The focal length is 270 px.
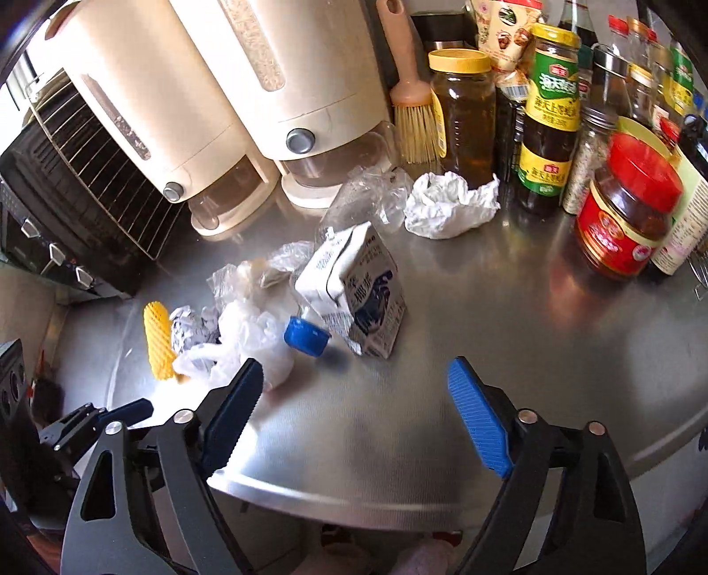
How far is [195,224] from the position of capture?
0.351m

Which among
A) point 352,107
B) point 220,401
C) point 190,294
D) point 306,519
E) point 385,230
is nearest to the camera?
point 220,401

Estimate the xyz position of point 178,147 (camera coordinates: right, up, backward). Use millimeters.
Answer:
(-190, 156, -222)

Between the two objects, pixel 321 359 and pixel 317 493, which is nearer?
pixel 317 493

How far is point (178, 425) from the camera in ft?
0.208

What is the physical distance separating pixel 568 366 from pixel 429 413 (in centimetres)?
11.2

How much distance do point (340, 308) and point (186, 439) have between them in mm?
98

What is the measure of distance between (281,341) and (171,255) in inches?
12.16

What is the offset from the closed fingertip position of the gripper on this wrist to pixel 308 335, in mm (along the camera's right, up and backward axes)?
(-30, 8, -45)

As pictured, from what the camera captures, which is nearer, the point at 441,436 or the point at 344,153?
the point at 441,436

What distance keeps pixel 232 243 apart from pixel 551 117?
361 millimetres

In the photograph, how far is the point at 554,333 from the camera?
0.539 feet

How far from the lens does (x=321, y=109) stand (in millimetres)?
196

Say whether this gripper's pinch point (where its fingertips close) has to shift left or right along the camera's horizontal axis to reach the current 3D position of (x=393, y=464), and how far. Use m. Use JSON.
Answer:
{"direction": "right", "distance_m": 0.026}

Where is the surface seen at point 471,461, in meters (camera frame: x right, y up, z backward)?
(0.078, -0.112, -0.141)

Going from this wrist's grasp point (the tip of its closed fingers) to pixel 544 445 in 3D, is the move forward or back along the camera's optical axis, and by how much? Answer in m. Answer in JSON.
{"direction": "back", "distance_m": 0.075}

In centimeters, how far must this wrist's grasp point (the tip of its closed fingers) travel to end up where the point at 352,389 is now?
7.0

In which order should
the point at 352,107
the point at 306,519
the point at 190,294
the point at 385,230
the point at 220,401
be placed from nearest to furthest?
the point at 220,401, the point at 306,519, the point at 352,107, the point at 385,230, the point at 190,294

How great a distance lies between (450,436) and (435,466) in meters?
0.023

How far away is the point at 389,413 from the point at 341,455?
46mm

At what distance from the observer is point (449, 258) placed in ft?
0.732

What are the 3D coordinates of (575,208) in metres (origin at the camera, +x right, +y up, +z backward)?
(0.223, 0.082, -0.196)

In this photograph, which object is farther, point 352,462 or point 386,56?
point 386,56

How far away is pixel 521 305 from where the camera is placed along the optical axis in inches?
7.24

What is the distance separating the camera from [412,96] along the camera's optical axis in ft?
0.750

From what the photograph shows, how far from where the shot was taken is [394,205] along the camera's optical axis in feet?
0.733

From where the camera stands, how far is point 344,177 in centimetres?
28.7
